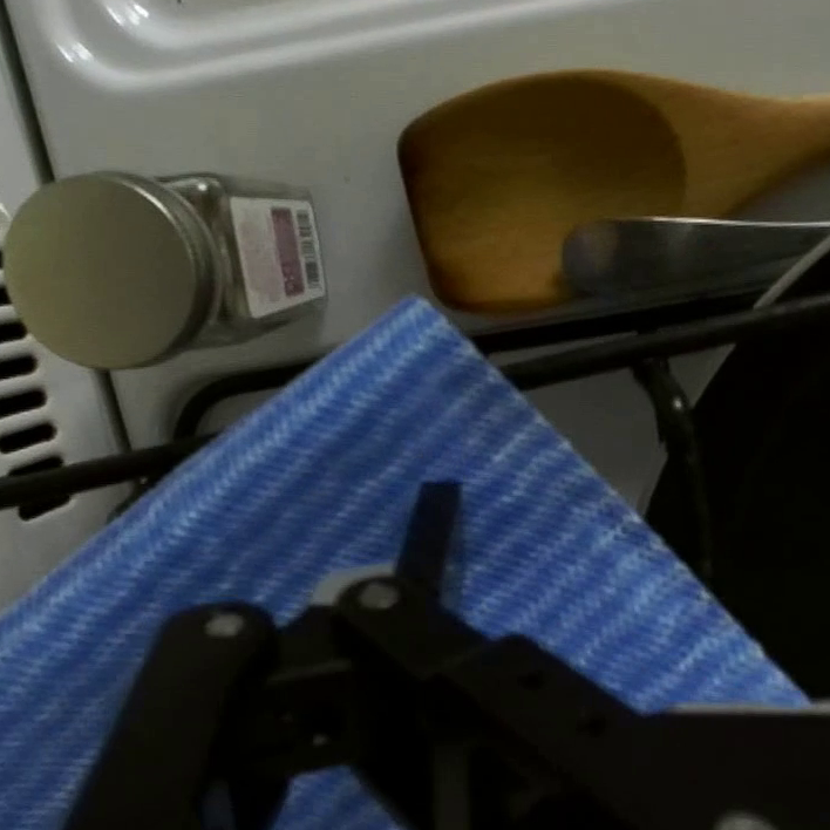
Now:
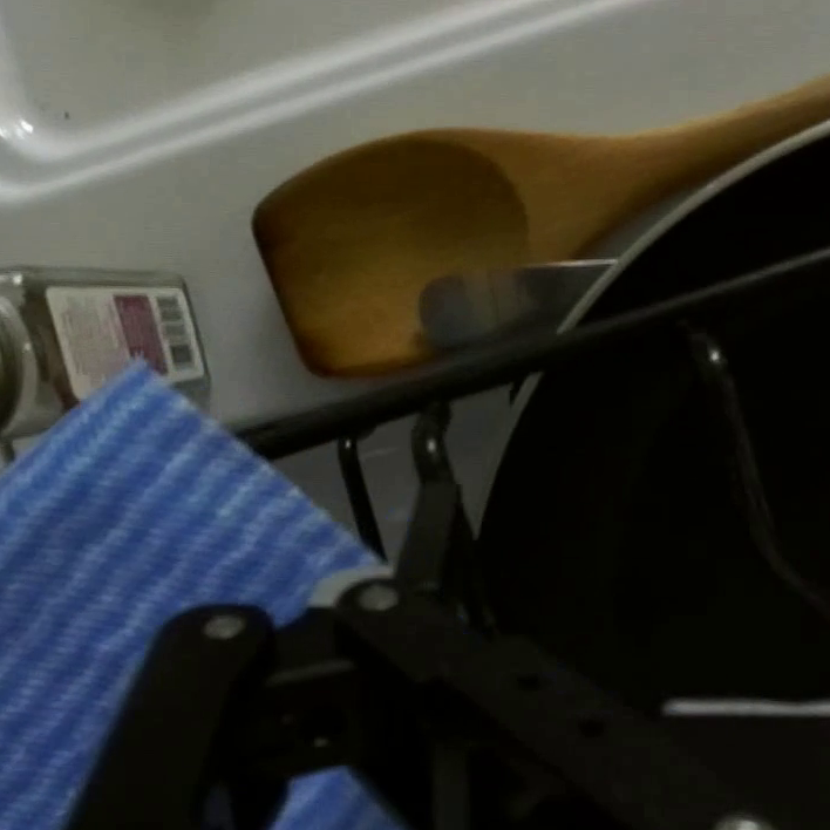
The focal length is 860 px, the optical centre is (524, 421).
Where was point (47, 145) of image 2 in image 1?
[163, 32]
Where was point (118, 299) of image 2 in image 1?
[273, 212]
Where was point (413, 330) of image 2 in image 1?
[553, 270]
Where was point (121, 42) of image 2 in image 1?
out of view
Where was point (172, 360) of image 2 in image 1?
[307, 278]
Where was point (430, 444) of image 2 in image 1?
[676, 403]
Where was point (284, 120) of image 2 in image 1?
[432, 37]
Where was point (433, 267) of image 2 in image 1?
[580, 211]
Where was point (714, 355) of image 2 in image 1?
out of view
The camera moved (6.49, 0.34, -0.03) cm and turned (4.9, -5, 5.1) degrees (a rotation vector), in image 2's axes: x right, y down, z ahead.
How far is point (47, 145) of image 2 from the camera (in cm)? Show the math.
In image 1: (163, 32)
Lens distortion: small
Without the rotation = (163, 32) rotated by (-4.9, 5, -5.1) degrees = (231, 156)
Shift in x = 231 − 47 = 184 px
Pixels from centre = 231 − 524 = -293 px
Depth = (focal length × move right − pixels from centre × move ahead) ÷ shift = (860 × 6.49 − (-293) × (-0.03)) ÷ 184 = (5581.4 − 8.79) ÷ 184 = 5572.61 ÷ 184 = 30.3 cm
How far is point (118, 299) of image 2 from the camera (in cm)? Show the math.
In image 1: (273, 212)
Lens distortion: small
Without the rotation = (273, 212) rotated by (-4.9, 5, -5.1) degrees = (342, 311)
Shift in x = 342 − 118 = 224 px
Pixels from centre = 342 − 524 = -182 px
Depth = (focal length × move right − pixels from centre × move ahead) ÷ shift = (860 × 6.49 − (-182) × (-0.03)) ÷ 224 = (5581.4 − 5.46) ÷ 224 = 5575.94 ÷ 224 = 24.9 cm
